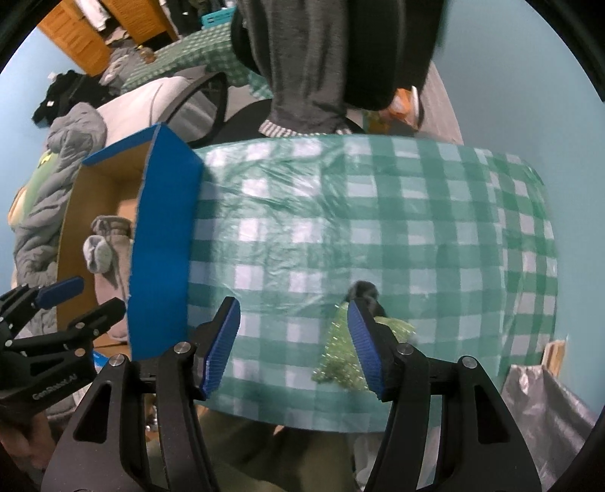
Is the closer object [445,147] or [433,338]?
[433,338]

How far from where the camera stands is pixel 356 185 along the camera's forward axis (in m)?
0.279

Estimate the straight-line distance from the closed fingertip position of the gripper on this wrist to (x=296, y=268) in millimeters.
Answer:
144

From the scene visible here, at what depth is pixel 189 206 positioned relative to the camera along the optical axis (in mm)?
300

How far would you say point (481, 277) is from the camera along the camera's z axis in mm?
223

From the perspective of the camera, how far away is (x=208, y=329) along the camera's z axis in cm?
9.0

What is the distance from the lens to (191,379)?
6.6cm

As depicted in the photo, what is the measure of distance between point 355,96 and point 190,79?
118.4 cm

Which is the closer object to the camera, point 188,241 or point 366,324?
point 366,324

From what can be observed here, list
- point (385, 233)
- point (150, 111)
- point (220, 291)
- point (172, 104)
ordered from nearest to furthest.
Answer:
point (385, 233), point (220, 291), point (172, 104), point (150, 111)

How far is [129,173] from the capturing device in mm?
332

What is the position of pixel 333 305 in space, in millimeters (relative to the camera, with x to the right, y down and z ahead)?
(46, 68, 257)

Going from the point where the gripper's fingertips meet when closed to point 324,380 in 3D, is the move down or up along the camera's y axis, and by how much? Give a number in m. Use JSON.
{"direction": "down", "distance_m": 0.121}

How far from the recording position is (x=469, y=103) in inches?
17.69

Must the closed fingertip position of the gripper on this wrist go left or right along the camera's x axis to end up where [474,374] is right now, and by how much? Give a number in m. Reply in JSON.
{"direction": "right", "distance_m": 0.064}

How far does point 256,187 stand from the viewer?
0.304 metres

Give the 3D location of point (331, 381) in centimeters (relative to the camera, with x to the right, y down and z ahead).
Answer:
(4.4, 15.9, 23.8)

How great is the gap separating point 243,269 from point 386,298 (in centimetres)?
17.5

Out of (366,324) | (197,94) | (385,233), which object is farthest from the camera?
(197,94)

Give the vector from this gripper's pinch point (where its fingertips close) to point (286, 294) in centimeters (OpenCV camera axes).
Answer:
(-0.9, 2.1, 14.0)

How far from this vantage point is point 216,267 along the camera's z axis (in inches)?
11.51

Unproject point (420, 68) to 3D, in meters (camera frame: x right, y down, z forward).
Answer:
(0.538, -0.748, 0.659)

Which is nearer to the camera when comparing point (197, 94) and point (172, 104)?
point (172, 104)

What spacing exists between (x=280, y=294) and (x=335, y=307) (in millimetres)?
66

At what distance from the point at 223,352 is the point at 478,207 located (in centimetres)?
33.3

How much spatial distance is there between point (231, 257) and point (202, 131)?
110.8 centimetres

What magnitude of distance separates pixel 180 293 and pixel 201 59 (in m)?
1.508
